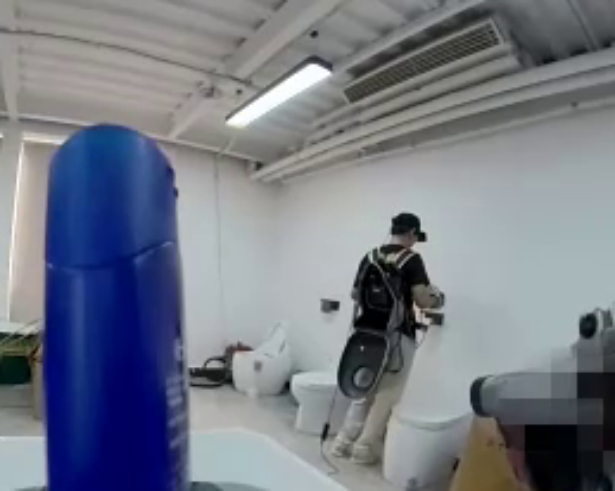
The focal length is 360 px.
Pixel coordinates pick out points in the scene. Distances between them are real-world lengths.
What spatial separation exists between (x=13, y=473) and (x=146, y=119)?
3.807 meters

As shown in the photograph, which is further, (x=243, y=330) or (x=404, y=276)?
(x=243, y=330)

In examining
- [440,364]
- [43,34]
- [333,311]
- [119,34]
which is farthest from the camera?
[333,311]

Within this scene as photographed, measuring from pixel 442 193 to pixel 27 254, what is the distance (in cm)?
414.8

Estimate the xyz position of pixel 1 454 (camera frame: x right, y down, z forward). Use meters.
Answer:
(-0.860, 0.627, 0.672)

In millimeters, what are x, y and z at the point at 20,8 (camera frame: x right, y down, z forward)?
(-1709, -1797, 1784)

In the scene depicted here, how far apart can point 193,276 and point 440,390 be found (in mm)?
2888

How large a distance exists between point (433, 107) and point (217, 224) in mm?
2705

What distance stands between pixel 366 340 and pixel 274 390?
1909mm

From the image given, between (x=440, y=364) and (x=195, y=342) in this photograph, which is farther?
(x=195, y=342)

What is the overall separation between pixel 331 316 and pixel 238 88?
250.7cm

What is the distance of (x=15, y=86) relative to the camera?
245.1 centimetres

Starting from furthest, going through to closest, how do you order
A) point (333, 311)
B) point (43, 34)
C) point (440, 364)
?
point (333, 311) → point (440, 364) → point (43, 34)

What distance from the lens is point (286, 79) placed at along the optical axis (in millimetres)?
2671

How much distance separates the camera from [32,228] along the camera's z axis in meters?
3.109

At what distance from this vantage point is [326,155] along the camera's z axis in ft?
13.387

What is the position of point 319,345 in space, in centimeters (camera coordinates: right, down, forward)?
(17.2, 110.7, 415.7)

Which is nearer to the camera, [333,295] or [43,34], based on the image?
[43,34]

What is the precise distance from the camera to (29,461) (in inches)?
28.34

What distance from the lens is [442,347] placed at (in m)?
3.171

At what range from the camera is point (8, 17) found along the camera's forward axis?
1.713 metres

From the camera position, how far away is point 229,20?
244.3cm

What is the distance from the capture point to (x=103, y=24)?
7.261 feet
